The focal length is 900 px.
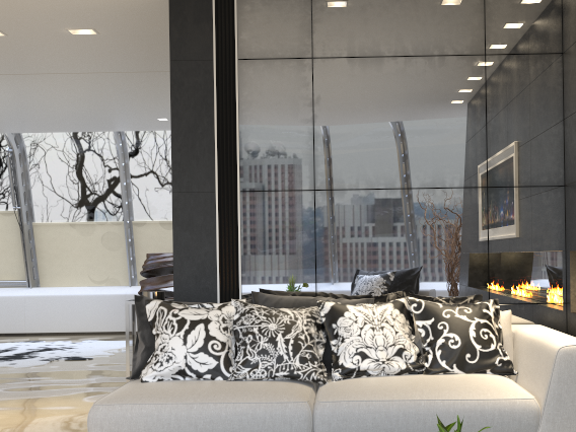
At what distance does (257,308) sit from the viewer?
5278 mm

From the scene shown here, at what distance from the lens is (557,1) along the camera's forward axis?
5.94 metres

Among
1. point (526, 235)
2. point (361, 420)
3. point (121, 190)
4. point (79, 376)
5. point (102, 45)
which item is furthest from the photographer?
point (121, 190)

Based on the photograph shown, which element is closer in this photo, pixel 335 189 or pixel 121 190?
pixel 335 189

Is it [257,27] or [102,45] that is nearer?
[257,27]

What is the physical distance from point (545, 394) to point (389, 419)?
0.80 metres

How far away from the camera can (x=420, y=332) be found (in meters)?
5.32

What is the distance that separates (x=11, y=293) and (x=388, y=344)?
997cm

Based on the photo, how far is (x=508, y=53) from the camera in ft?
19.5

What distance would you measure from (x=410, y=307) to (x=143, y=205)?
9.03 m

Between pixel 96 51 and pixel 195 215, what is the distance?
2381mm

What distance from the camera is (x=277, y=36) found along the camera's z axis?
6043 mm

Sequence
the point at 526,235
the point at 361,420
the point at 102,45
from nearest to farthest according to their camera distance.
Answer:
1. the point at 361,420
2. the point at 526,235
3. the point at 102,45

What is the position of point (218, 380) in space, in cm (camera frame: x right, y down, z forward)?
(-39, 93, 507)

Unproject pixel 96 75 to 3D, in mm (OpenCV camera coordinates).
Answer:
(-1810, -1329, 8715)

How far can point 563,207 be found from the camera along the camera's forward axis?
588 cm

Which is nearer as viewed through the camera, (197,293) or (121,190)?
(197,293)

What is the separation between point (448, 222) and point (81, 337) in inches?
346

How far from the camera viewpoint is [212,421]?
4561 millimetres

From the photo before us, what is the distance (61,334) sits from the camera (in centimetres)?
1410

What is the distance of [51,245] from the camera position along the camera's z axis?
14134 millimetres

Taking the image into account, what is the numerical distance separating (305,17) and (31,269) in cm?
928

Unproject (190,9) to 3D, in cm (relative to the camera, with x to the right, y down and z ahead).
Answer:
(-65, -137, 609)
